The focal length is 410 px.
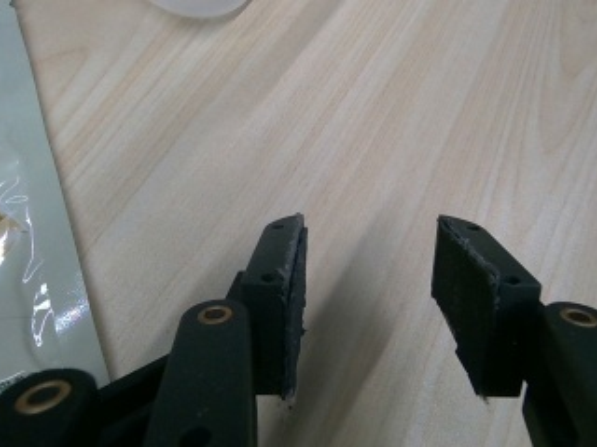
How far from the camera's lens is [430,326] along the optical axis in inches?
4.87

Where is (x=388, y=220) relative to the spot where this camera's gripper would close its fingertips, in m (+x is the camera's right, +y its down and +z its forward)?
(0.011, -0.008, 0.023)

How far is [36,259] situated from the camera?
119 millimetres

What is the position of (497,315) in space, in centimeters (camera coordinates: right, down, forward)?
(3.5, 1.6, 6.9)

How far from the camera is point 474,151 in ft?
0.483

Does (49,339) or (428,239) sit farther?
(428,239)

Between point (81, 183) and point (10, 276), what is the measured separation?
1.31 inches

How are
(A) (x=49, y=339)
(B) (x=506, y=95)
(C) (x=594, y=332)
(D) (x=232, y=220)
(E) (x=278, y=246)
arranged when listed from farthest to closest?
(B) (x=506, y=95)
(D) (x=232, y=220)
(A) (x=49, y=339)
(E) (x=278, y=246)
(C) (x=594, y=332)

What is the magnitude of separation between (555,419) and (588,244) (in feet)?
0.338

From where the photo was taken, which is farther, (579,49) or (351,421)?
(579,49)

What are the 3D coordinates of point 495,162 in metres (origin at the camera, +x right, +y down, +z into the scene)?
(0.074, -0.023, 0.146)

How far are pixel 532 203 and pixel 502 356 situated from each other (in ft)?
0.301

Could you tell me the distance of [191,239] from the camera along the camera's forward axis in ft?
0.423

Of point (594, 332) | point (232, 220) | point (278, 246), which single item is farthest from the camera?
point (232, 220)

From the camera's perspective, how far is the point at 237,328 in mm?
67

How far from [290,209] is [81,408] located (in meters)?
0.089

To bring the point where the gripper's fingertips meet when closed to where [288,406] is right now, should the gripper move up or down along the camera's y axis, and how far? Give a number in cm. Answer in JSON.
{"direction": "down", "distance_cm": 4.4}

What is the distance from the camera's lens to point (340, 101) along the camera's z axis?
151mm

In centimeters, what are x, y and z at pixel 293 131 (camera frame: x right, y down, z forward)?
(-0.1, -3.3, 14.5)

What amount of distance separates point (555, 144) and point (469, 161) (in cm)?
3.9

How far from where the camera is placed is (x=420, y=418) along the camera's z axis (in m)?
0.114

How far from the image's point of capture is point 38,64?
14.6cm

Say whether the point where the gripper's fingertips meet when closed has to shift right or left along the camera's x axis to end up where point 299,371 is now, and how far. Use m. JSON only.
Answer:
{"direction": "left", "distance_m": 0.020}

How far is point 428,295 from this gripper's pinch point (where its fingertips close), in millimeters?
31

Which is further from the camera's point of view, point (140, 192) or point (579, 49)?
point (579, 49)

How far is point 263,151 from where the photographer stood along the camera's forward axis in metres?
0.141

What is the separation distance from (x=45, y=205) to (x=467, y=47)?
0.166 metres
